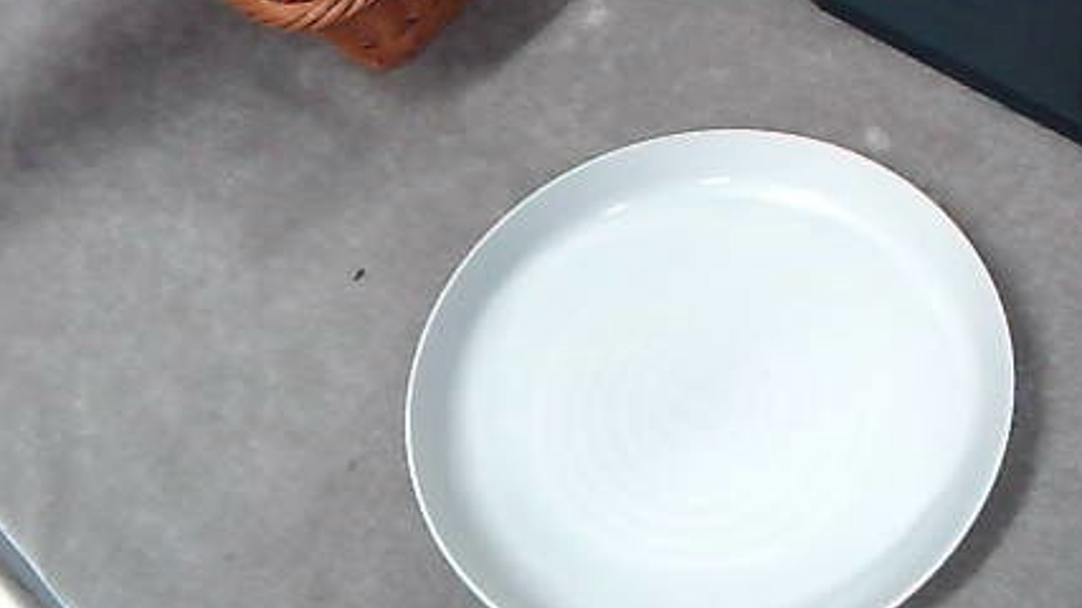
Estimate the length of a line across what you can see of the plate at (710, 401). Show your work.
Actual size ~ 18.4 cm
Edge pixels: (409, 402), (1012, 402)
Apparent size = 1012 - 409 = 603 px
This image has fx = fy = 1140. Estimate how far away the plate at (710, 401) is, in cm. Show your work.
Depth = focal length * actual size / apparent size = 1140 * 18.4 / 603 = 34.8 cm
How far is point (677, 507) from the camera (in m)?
0.349
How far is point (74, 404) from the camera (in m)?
0.422
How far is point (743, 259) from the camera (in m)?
0.378
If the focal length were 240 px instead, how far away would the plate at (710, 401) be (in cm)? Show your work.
Depth = focal length * actual size / apparent size = 240 * 18.4 / 603 = 7.3 cm
